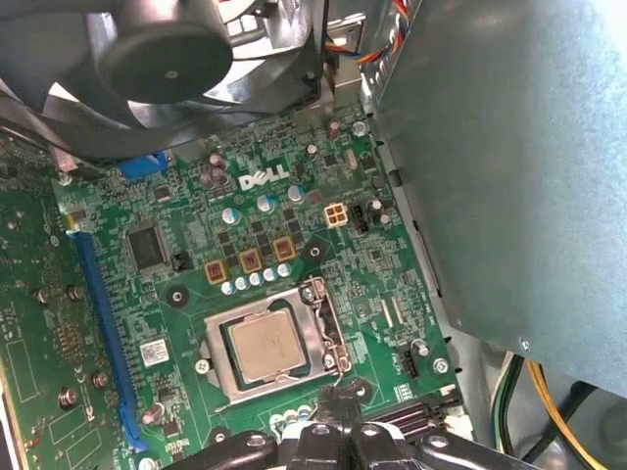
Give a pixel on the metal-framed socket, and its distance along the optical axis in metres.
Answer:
[217,377], 0.197 metres

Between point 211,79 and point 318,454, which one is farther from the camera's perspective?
point 211,79

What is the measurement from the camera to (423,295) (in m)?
0.204

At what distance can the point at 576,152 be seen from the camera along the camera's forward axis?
8.6cm

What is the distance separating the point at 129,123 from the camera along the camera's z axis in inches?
5.60

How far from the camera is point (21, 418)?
129 mm

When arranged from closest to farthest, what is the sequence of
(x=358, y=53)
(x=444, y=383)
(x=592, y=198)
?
1. (x=592, y=198)
2. (x=358, y=53)
3. (x=444, y=383)

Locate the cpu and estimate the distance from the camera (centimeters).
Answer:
[265, 348], 19.5 centimeters

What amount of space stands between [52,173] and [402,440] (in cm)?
19.8

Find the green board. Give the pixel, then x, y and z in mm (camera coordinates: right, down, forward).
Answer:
(382, 265), at (37, 13, 205)

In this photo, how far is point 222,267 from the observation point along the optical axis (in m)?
0.196

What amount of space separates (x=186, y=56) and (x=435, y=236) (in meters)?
0.141

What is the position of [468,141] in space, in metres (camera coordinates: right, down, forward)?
(0.054, -0.034, 0.133)

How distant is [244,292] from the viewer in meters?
0.202

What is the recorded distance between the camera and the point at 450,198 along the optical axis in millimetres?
163

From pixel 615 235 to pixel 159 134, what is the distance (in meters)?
0.148

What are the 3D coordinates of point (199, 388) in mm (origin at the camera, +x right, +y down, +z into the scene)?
(-58, 76, 199)

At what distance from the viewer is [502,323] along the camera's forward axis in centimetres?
15.0

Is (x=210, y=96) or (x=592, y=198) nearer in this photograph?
(x=592, y=198)
